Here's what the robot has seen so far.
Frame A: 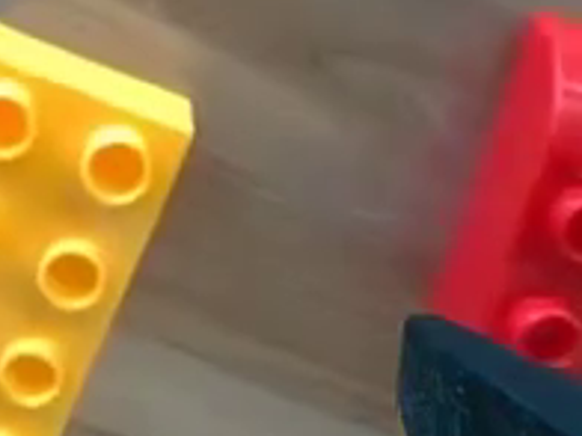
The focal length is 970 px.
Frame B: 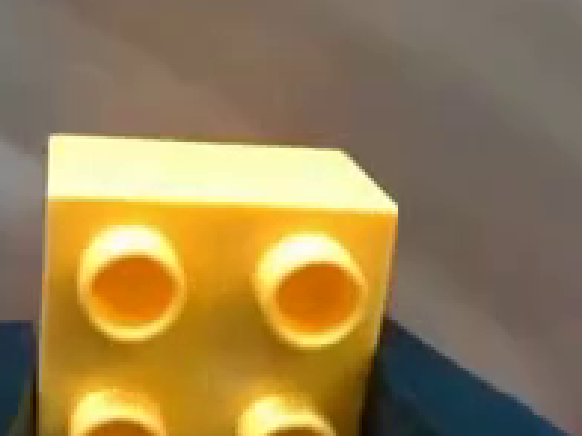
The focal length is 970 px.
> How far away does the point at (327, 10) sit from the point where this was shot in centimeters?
11.6 cm
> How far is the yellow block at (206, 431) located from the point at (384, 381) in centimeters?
1.7 cm
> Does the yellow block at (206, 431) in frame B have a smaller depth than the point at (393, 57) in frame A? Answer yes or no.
Yes
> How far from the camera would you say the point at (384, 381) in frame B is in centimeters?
9.1 cm
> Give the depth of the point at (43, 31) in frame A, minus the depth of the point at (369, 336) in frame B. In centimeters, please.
4.6 cm
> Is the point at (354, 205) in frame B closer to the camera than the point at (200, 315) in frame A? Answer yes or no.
Yes
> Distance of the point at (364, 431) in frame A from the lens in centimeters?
16.8 cm
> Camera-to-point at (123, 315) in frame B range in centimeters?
8.5 cm
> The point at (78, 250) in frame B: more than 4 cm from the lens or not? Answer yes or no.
Yes
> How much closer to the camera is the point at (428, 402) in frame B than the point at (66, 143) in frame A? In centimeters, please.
3.8 cm
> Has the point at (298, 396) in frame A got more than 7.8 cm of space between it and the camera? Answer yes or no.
Yes
